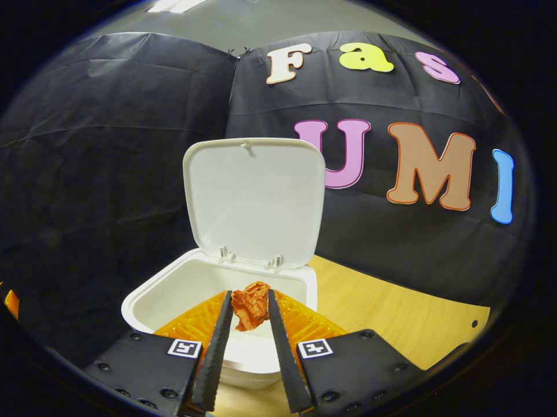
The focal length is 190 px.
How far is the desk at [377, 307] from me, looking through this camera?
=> About 18.2 inches.
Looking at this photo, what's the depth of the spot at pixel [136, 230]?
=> About 29.9 inches.
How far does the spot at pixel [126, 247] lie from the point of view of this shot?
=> About 28.2 inches.
